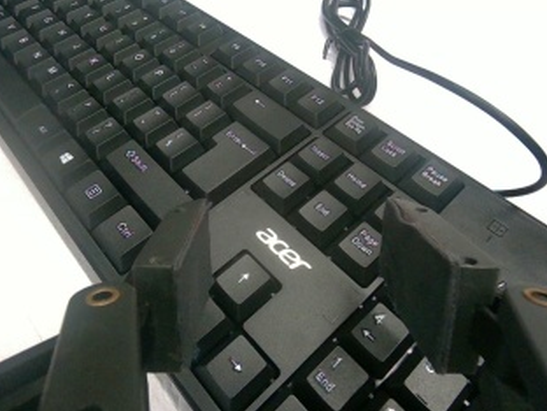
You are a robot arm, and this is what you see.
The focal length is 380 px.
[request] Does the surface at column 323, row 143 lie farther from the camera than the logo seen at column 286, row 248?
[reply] Yes
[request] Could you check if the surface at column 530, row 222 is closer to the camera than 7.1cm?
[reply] No
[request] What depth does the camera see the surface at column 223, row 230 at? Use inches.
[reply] Roughly 5.5in
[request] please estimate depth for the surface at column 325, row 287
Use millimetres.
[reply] Roughly 126mm
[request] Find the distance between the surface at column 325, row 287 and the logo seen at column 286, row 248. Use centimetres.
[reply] Roughly 1.9cm
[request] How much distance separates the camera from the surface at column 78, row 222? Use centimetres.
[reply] Roughly 14.2cm
